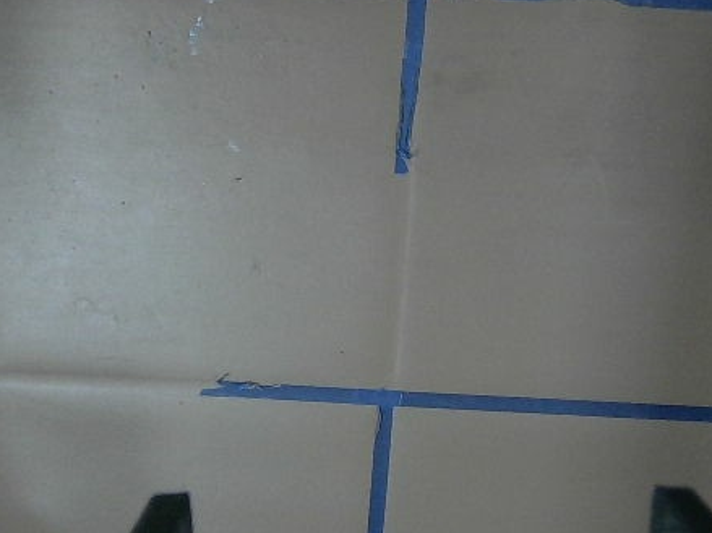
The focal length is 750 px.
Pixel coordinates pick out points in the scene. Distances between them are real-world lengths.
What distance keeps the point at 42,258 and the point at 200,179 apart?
0.347 ft

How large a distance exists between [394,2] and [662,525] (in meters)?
0.32

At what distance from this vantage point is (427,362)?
18.03 inches

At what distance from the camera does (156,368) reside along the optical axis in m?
0.46

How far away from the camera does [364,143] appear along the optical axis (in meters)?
0.42

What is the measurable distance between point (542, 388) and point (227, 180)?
226 mm

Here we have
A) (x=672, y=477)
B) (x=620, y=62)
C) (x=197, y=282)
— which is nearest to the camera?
(x=620, y=62)

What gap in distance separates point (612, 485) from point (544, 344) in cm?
10.6

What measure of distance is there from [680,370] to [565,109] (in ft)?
0.57

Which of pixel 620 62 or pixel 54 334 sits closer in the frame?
pixel 620 62

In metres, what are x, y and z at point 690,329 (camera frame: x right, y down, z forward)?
(0.199, 0.038, 0.449)

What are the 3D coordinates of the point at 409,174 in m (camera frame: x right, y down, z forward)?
(0.030, -0.053, 0.426)

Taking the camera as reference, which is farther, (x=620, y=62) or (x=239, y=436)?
(x=239, y=436)

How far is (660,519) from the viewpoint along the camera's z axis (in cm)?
14.1

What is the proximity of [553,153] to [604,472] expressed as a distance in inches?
8.09

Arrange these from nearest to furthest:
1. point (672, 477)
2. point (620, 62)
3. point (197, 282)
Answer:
1. point (620, 62)
2. point (197, 282)
3. point (672, 477)

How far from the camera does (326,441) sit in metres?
0.47

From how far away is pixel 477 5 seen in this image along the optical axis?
400mm

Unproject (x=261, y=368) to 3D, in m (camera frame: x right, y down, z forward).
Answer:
(-0.057, 0.062, 0.460)

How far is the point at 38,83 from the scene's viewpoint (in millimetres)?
415

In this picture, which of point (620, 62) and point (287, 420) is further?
point (287, 420)

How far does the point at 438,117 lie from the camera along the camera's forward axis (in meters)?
0.42

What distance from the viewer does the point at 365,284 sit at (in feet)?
1.46
